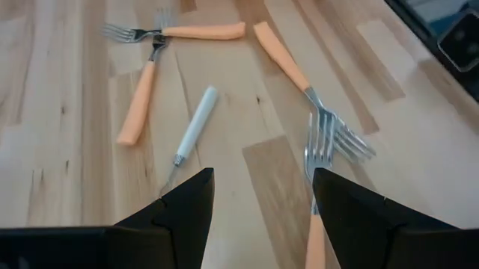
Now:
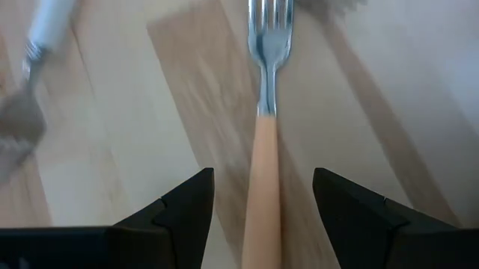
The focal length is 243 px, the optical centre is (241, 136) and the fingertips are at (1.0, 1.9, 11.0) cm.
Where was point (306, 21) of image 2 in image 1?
[340, 159]
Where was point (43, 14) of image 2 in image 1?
[186, 138]
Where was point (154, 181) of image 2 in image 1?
[241, 250]
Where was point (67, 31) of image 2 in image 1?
[193, 146]
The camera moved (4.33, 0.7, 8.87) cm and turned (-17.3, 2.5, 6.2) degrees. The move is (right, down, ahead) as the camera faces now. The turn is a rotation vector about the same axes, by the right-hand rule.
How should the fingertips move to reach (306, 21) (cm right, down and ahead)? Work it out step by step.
In image 1: (340, 159)
Lens distortion: small
With the camera's turn undone = (340, 159) rotated by (17.3, -2.5, -6.2) degrees = (328, 75)
Shift in y = 75 − 21 = 54 px
Pixels from centre = 75 − 136 = -61 px
Depth = (focal length × move down − pixels from centre × move ahead) / shift = (243 × 0.7 − (-61) × 8.87) / 54 = (170.1 − (-541.07)) / 54 = 711.17 / 54 = 13.2 cm
Right of the camera = (x − centre x) × depth / focal length = (306 − 241) × 13.2 / 243 = 3.5 cm
Down from the camera = (y − centre y) × depth / focal length = (21 − 136) × 13.2 / 243 = -6.2 cm
Offset = (right, down, depth) − fingertips = (3.5, -6.2, 13.2) − (1.0, 1.9, 11.0) = (2.5, -8.1, 2.2) cm
Would the fingertips close on that exact spot? no
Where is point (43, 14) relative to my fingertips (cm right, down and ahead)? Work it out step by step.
In image 1: (186, 138)
Lens distortion: small
With the camera's turn undone = (186, 138) rotated by (17.3, -2.5, -6.2) degrees = (169, 69)
Shift in x = 169 − 43 = 126 px
Pixels from centre = 169 − 241 = -72 px
Depth = (focal length × move right − pixels from centre × move ahead) / shift = (243 × 4.33 − (-72) × 8.87) / 126 = (1052.19 − (-638.64)) / 126 = 1690.83 / 126 = 13.4 cm
Right of the camera ≈ -11.1 cm
Down from the camera ≈ -6.8 cm
Offset = (right, down, depth) − fingertips = (-11.1, -6.8, 13.4) − (1.0, 1.9, 11.0) = (-12.1, -8.7, 2.4) cm
Would the fingertips close on that exact spot? no
